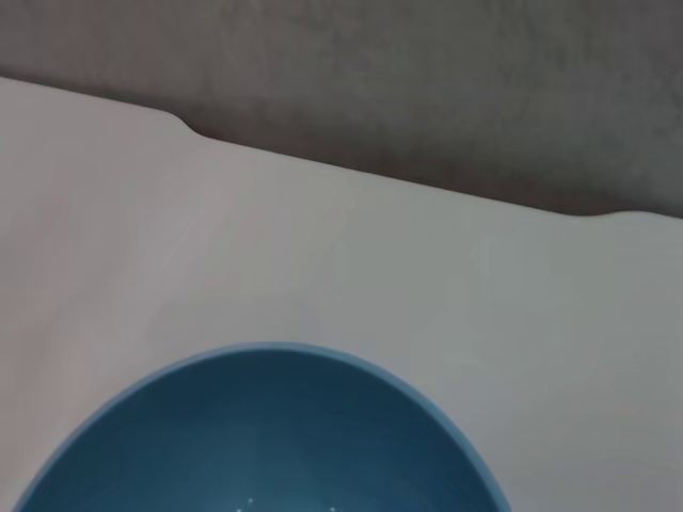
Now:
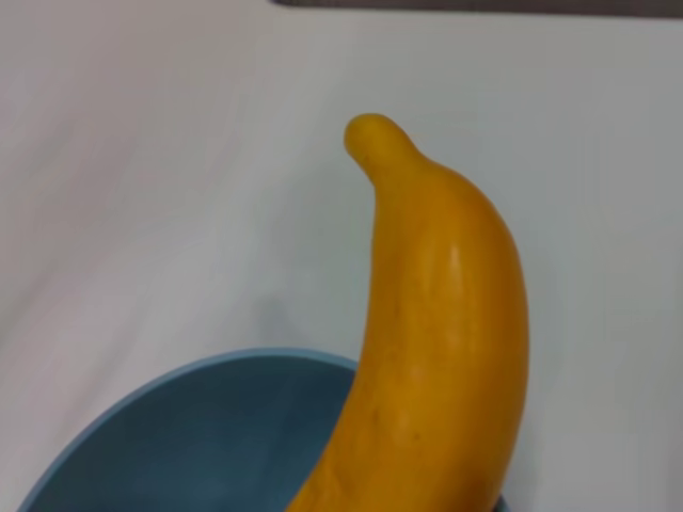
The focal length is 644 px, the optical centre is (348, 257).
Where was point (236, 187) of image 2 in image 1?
[122, 282]
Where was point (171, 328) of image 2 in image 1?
[33, 400]
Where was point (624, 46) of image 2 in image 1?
[462, 220]
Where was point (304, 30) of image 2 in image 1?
[212, 160]
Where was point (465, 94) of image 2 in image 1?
[334, 236]
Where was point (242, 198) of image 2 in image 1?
[126, 293]
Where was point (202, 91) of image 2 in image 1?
[110, 195]
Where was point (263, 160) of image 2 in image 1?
[152, 263]
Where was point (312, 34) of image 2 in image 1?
[218, 165]
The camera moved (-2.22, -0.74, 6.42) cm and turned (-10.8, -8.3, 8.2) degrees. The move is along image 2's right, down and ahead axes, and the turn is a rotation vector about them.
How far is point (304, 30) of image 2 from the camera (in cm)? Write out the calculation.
Same point in image 1: (212, 160)
Lens distortion: small
Without the rotation = (212, 160) rotated by (10.8, 8.3, -8.2) degrees = (282, 49)
Shift in x = 282 - 304 = -22 px
Pixels from centre = 282 - 348 = -66 px
Depth = (focal length · move right - pixels from centre · move ahead) / shift = (644 · (-2.22) - (-66) · 6.42) / (-22) = (-1429.68 - (-423.72)) / (-22) = -1005.96 / (-22) = 45.7 cm
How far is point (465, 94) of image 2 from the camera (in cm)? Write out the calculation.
Same point in image 1: (334, 236)
Lens distortion: small
Without the rotation = (334, 236) rotated by (10.8, 8.3, -8.2) degrees = (417, 107)
Shift in x = 417 - 465 = -48 px
Pixels from centre = 417 - 348 = 69 px
Depth = (focal length · move right - pixels from centre · move ahead) / shift = (644 · (-2.22) - 69 · 6.42) / (-48) = (-1429.68 - 442.98) / (-48) = -1872.66 / (-48) = 39.0 cm
